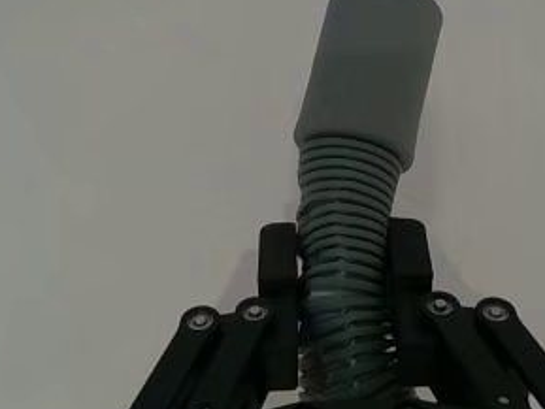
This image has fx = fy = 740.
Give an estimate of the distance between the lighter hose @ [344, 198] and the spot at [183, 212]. A straight line from the lighter hose @ [344, 198] to the spot at [183, 212] would be 10.6 centimetres long.
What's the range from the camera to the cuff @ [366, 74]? The distance between the lens and the cuff @ [366, 74] is 16.7 centimetres.
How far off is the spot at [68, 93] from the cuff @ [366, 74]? A string stretched from the cuff @ [366, 74] to the spot at [68, 93] would measure 14.3 centimetres.
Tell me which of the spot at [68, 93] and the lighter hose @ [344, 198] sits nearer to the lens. In the depth comparison of the spot at [68, 93] and the lighter hose @ [344, 198], the closer one is the lighter hose @ [344, 198].
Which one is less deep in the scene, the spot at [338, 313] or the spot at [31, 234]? Checking the spot at [338, 313] against the spot at [31, 234], the one with less depth is the spot at [338, 313].
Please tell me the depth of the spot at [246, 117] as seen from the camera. The estimated depth of the spot at [246, 117] from the camera is 27.1 centimetres.
